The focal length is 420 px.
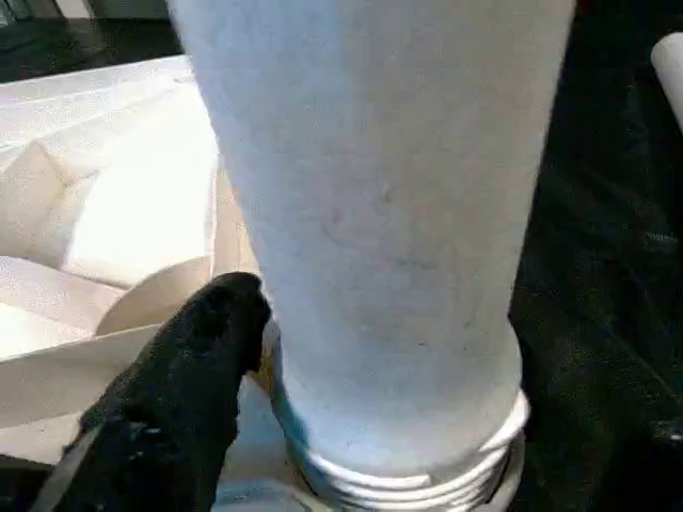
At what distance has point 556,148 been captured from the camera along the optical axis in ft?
0.963

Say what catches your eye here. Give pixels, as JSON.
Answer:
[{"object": "leg", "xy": [372, 213]}]

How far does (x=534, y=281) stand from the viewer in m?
0.212
